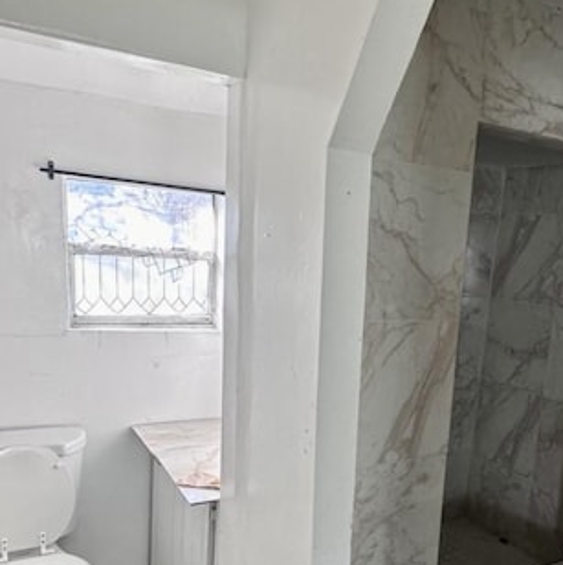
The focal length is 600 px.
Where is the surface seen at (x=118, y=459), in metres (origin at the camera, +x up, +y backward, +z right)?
(-0.75, -2.54, -0.66)

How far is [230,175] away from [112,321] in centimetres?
113

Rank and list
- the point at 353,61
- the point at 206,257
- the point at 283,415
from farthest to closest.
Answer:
the point at 206,257 → the point at 283,415 → the point at 353,61

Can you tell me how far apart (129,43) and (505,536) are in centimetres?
271

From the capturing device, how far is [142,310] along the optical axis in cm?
267

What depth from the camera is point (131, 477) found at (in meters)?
2.56

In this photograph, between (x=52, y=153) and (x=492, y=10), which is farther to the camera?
(x=52, y=153)

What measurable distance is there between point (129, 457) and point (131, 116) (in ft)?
4.47

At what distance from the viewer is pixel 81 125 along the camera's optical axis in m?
2.47

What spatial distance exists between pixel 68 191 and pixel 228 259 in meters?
1.07

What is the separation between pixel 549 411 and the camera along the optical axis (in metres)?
2.77

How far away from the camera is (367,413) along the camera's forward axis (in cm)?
171

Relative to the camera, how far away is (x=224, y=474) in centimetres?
174

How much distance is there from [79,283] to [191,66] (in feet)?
4.11

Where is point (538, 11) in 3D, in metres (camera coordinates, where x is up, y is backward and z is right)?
(0.84, -1.93, 0.82)

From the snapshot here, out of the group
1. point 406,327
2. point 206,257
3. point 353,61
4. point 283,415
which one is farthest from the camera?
point 206,257

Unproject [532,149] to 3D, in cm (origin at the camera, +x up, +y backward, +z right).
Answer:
(57, -254, 109)

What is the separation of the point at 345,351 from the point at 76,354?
1523 millimetres

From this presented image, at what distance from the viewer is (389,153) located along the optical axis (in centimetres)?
170

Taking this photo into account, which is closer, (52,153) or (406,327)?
(406,327)

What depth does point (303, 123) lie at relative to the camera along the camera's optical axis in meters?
1.33

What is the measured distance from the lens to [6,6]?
1402mm

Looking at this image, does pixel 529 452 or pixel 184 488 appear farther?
pixel 529 452
